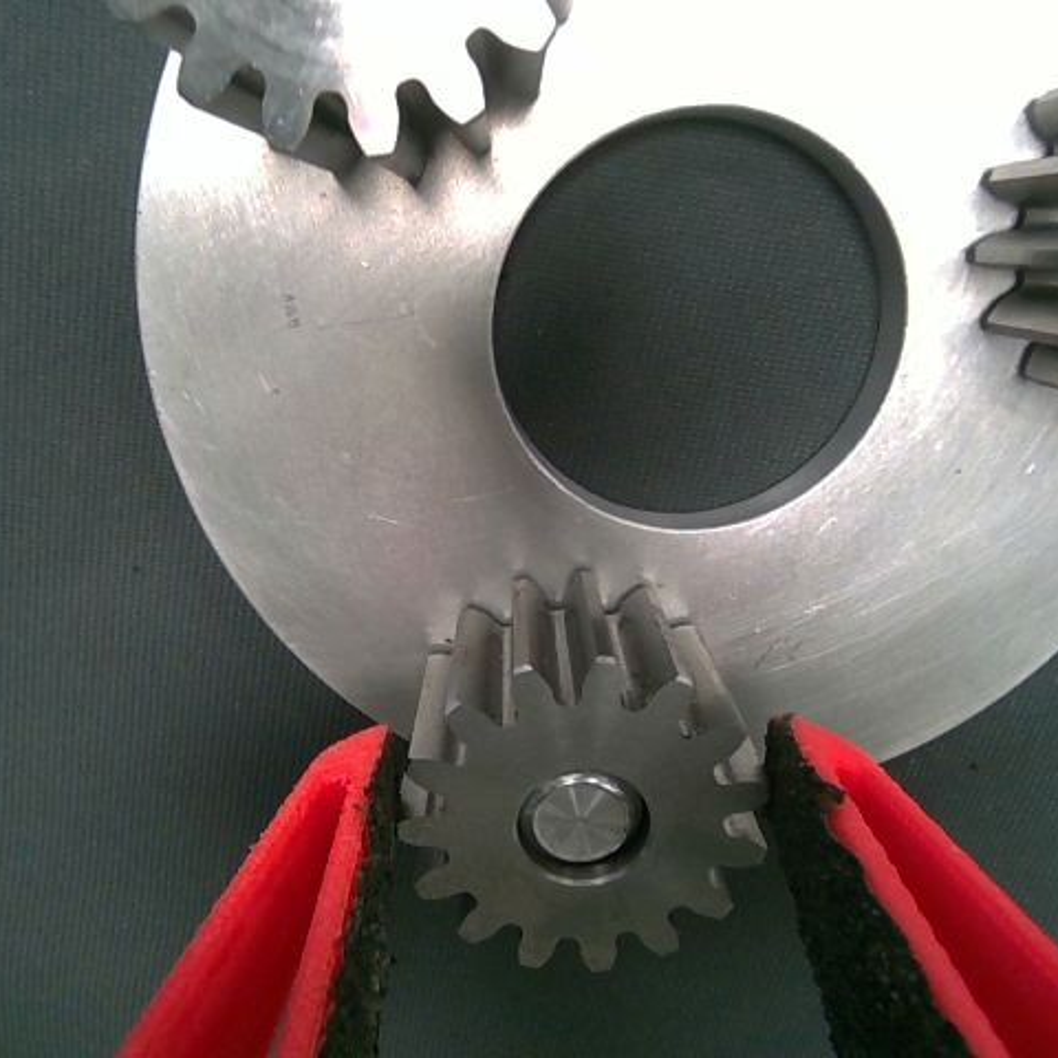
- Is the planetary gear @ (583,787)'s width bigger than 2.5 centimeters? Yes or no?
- yes
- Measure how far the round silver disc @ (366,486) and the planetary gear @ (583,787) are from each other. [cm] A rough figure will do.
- about 5 centimeters
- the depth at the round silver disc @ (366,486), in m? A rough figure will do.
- about 0.11 meters
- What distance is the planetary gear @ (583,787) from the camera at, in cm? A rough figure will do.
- about 9 centimeters
